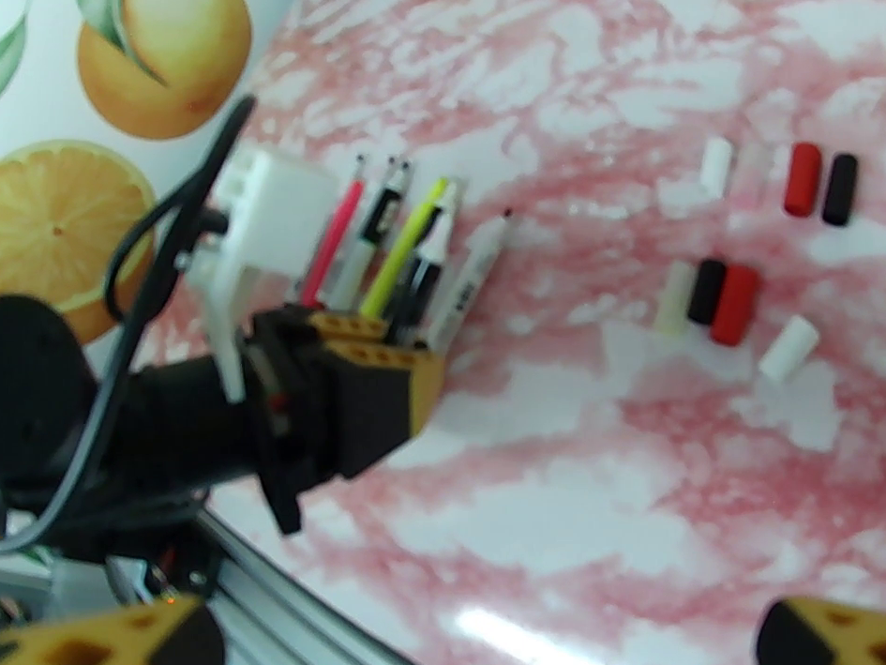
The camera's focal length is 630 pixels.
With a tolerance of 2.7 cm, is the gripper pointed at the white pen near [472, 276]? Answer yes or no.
no
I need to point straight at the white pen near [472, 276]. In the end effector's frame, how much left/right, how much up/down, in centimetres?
left by 1.3 cm / down by 5.1 cm
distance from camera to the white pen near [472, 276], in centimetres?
37.4 cm
